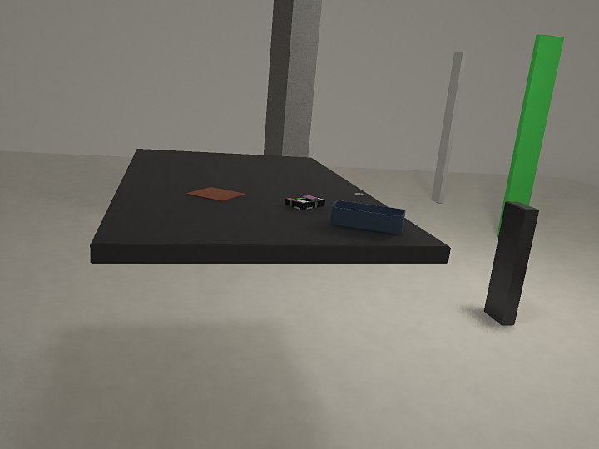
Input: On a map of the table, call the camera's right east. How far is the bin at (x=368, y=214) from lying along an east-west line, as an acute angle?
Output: about 14°
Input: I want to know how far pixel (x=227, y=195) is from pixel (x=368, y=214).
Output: about 0.311 metres
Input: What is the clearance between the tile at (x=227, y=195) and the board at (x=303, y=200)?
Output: about 0.100 metres
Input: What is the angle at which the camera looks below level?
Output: about 16°
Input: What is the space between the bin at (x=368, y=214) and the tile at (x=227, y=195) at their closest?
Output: about 0.217 metres
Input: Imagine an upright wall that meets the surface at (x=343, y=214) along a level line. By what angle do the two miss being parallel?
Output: about 0°
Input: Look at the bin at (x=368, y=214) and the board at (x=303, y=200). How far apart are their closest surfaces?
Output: about 0.070 metres
